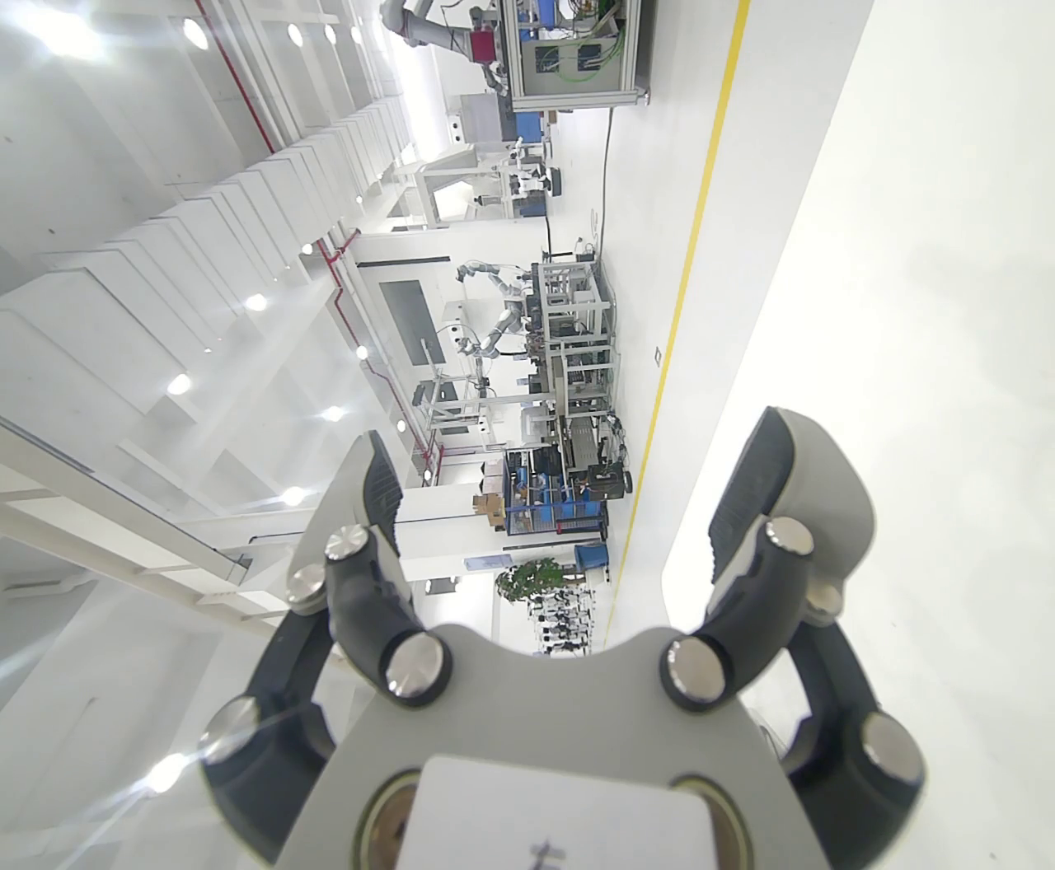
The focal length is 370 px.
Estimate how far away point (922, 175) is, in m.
0.202
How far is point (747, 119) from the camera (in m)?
1.439
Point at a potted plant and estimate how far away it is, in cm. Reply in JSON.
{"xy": [532, 578], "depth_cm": 586.1}
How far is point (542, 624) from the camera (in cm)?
691.8
